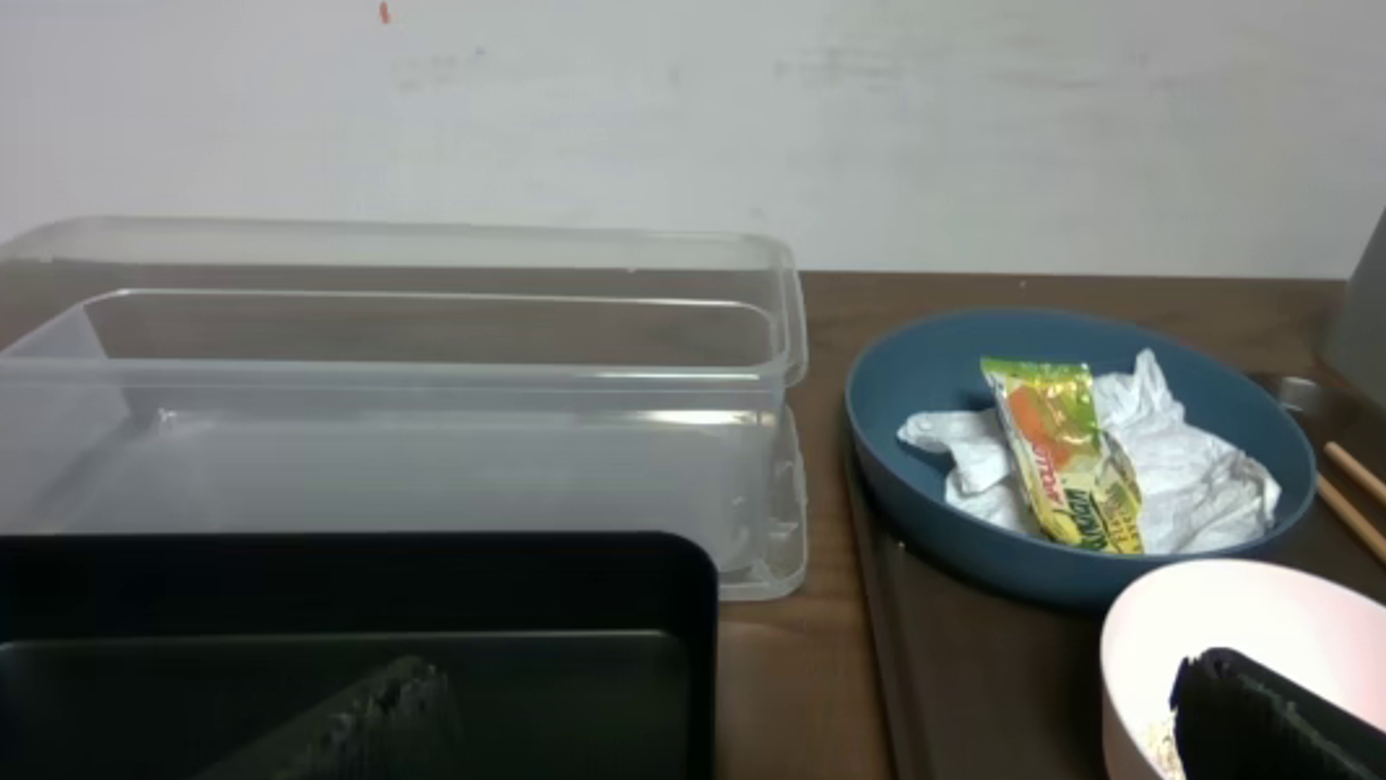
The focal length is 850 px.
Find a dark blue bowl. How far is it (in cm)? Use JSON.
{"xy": [916, 373], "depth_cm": 43.9}
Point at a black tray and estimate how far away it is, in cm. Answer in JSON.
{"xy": [159, 643], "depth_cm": 30.1}
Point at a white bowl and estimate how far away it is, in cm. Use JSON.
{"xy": [1252, 607], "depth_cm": 29.3}
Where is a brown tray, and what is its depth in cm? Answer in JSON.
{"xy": [986, 656], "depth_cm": 31.6}
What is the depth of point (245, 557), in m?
0.295
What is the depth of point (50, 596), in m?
0.292
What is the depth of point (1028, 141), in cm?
58.4
